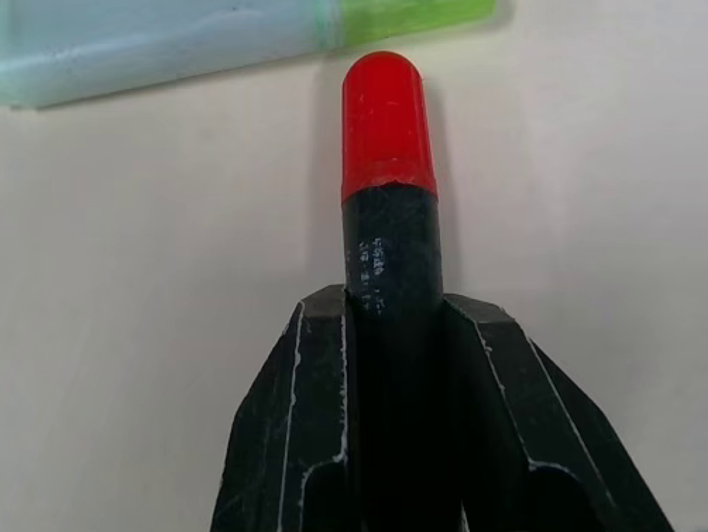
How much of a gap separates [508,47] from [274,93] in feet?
0.189

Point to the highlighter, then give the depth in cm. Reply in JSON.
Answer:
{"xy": [217, 7], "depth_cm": 11.6}

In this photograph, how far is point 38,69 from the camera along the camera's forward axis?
0.117 m

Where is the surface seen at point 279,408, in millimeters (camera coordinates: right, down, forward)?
(-9, 16, 65)

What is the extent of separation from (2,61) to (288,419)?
106 mm

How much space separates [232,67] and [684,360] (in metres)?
0.112

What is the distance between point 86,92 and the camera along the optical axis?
0.123m

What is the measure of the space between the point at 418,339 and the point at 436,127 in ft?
0.191

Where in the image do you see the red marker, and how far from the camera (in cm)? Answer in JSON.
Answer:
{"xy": [385, 136], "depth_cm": 10.1}

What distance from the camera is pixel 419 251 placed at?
0.303ft

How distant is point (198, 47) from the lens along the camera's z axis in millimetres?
118

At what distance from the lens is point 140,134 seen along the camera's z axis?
0.126m

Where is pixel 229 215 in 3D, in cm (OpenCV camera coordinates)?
(-2.6, -1.1, 11.8)

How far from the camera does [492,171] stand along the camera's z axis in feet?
0.397

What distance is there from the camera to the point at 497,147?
12.3cm

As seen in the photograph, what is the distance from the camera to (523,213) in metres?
0.117
